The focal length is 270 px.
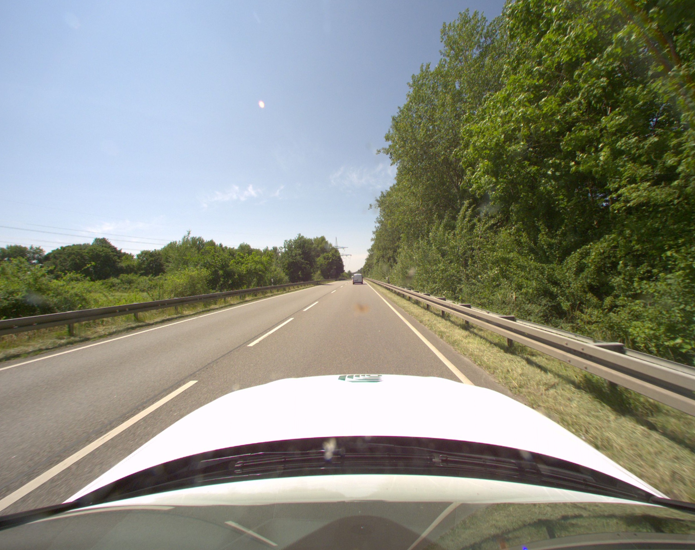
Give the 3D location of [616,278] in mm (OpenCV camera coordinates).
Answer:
(6872, 96, 6618)

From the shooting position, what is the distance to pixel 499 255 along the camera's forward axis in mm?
11172

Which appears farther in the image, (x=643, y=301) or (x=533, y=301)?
(x=533, y=301)

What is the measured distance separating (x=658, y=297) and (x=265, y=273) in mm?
27523

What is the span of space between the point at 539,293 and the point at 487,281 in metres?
2.34

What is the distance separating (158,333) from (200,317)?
273 cm

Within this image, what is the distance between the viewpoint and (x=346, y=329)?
7.58m

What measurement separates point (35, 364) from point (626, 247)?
12863mm

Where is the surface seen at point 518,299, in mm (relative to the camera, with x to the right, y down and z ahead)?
(5671, 804, 8720)

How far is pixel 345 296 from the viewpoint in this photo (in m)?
18.9

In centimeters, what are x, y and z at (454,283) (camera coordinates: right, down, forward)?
(550, 40, 1353)

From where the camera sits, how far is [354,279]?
44.7 metres

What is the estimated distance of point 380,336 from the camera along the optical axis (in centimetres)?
668

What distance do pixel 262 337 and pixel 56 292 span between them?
9756mm

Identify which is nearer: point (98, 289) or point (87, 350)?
point (87, 350)

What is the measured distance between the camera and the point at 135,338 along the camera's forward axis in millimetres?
7012

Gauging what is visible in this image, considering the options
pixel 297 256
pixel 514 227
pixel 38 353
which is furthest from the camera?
pixel 297 256

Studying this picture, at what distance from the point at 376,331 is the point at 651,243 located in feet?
22.0

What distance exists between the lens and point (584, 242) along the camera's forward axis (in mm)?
8514

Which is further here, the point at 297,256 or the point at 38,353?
the point at 297,256

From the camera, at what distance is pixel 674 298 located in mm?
4800

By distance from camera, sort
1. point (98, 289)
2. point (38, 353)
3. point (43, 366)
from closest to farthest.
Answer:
point (43, 366) → point (38, 353) → point (98, 289)

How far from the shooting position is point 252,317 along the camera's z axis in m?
10.1
